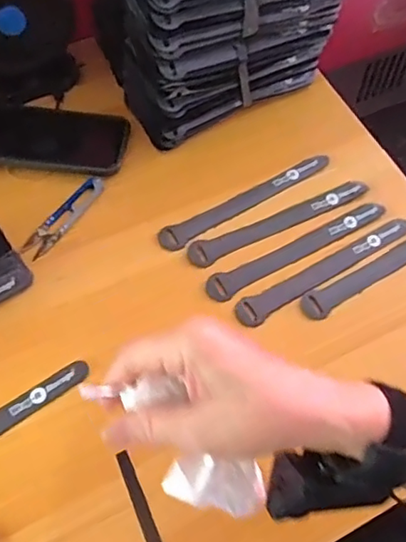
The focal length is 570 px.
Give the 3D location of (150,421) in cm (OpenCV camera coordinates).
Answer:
(-2.7, 7.9, 30.7)

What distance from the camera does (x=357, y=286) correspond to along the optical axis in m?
0.532

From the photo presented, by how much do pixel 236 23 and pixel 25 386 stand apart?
1.231 feet

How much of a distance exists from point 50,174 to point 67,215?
58 mm

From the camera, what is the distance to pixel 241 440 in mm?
293

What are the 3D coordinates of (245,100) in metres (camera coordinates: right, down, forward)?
(0.046, -0.182, 0.603)

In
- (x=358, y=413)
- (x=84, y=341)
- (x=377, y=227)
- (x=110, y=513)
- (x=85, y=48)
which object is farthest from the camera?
(x=85, y=48)

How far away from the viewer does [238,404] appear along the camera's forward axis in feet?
0.960

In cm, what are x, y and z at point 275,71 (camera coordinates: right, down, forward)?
(7.8, -21.4, 60.2)

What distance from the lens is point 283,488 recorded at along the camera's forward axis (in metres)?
0.342

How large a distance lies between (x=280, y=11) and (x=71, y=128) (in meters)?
0.428

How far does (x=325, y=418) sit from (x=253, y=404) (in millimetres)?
39

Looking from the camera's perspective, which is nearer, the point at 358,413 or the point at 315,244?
the point at 358,413

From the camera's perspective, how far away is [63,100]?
635 mm

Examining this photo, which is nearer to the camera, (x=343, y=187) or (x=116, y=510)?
(x=116, y=510)

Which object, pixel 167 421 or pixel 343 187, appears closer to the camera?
pixel 167 421

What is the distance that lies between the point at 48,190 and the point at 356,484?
408 millimetres

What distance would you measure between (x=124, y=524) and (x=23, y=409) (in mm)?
122

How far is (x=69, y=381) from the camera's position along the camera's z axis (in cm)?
48.3

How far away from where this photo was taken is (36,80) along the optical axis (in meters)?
0.635

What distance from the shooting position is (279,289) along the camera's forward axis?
0.521 m

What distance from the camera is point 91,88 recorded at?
0.644m

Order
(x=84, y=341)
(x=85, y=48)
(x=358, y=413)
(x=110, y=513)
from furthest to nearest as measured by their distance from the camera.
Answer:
1. (x=85, y=48)
2. (x=84, y=341)
3. (x=110, y=513)
4. (x=358, y=413)
